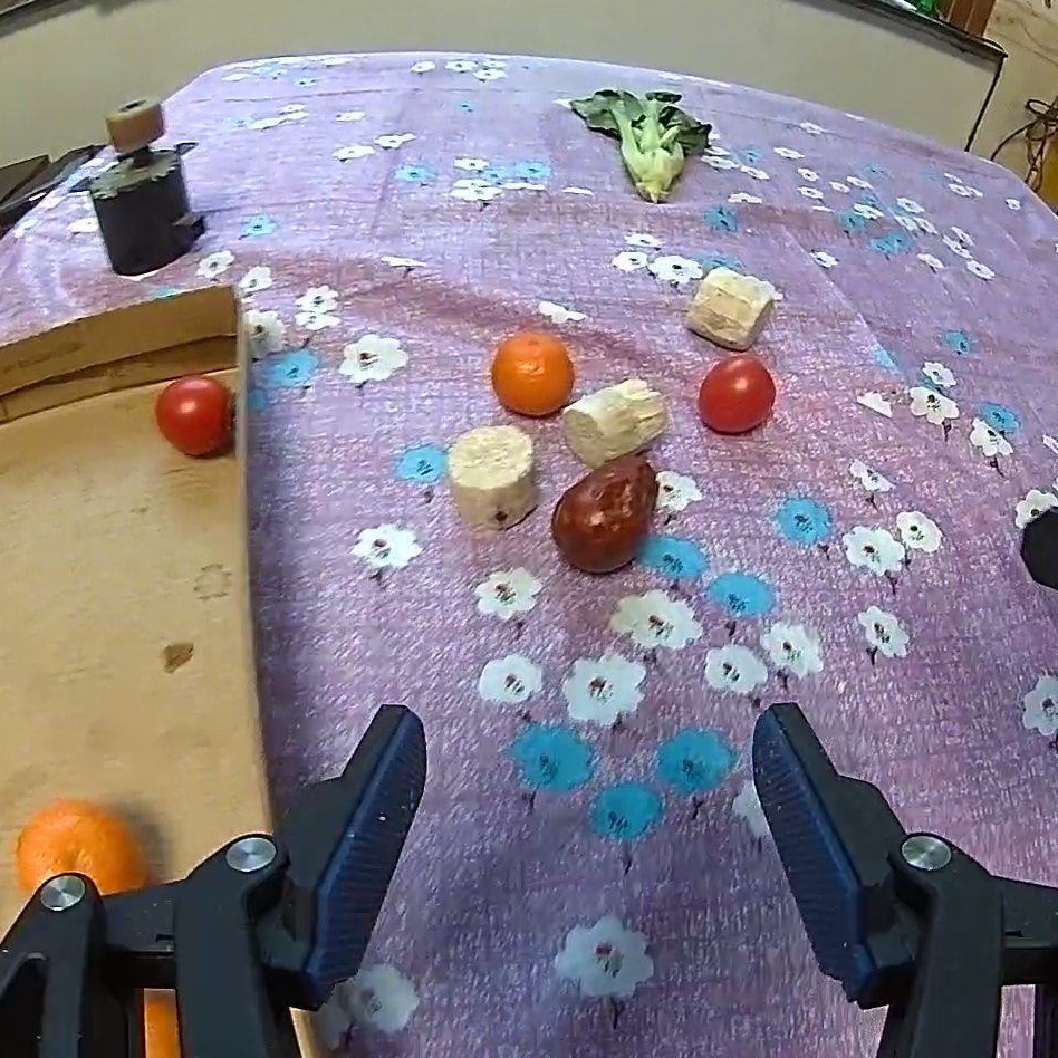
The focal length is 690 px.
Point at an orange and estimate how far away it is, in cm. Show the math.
Location: (531, 364)
Opposite edges: (491, 374), (573, 374)
Apparent span = 573 - 491 = 82 px
Physical span ≈ 3.1 cm
Depth = focal length × physical span / apparent span = 690 × 3.1 / 82 = 26.1 cm
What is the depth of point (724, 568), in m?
0.236
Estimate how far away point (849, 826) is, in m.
0.082
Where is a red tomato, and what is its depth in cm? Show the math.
Location: (736, 394)
Opposite edges: (736, 355), (736, 433)
Apparent span = 433 - 355 = 78 px
Physical span ≈ 3.1 cm
Depth = focal length × physical span / apparent span = 690 × 3.1 / 78 = 27.4 cm
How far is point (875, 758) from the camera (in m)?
0.200
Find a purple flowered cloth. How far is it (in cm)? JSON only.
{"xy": [594, 1045], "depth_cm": 14.2}
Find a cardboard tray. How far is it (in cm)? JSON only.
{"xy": [22, 596], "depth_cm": 18.5}
